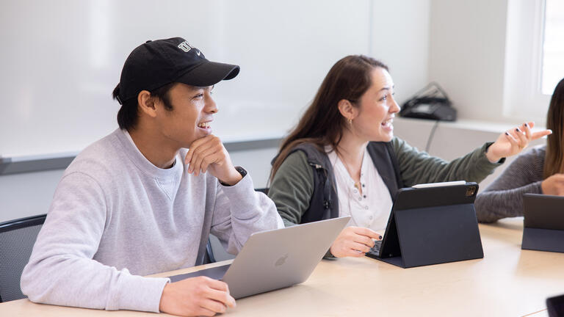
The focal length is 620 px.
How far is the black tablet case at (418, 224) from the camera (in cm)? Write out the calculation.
Endpoints: (366, 254), (483, 254)
Actual size ≈ 32.3 cm
Apparent size = 483 - 366 = 117 px
Distance from the camera = focal length × actual size / apparent size = 620 × 32.3 / 117 = 171.2 cm
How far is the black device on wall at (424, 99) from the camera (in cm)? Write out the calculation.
Endpoints: (399, 112), (457, 112)
Actual size ≈ 34.8 cm
Apparent size = 457 - 399 = 58 px
Distance from the camera = focal length × actual size / apparent size = 620 × 34.8 / 58 = 372.0 cm
